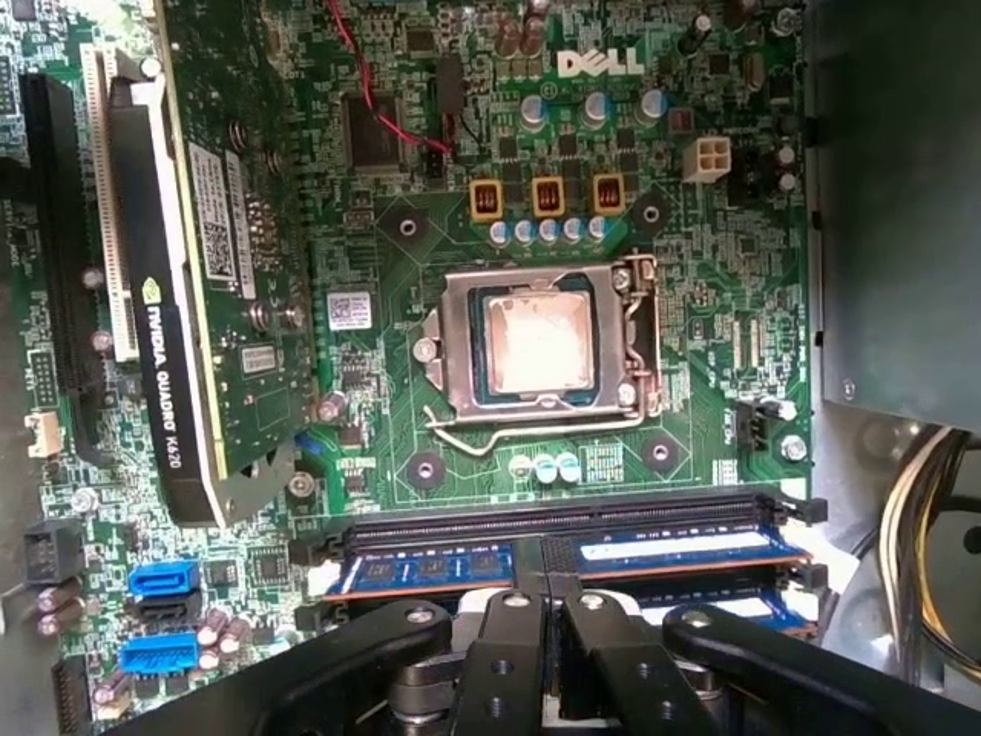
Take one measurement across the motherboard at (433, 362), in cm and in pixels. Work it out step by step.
True size ≈ 24.5 cm
Edge pixels: (23, 366), (808, 359)
Apparent size = √((808 - 23)² + (366 - 359)²) = 785 px
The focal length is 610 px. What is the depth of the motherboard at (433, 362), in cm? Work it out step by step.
Depth = focal length · true size / apparent size = 610 · 24.5 / 785 = 19.0 cm
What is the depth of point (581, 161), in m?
0.185
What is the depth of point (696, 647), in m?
0.103
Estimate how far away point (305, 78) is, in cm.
17.9
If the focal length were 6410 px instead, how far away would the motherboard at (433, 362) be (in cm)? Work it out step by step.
Depth = focal length · true size / apparent size = 6410 · 24.5 / 785 = 200.1 cm
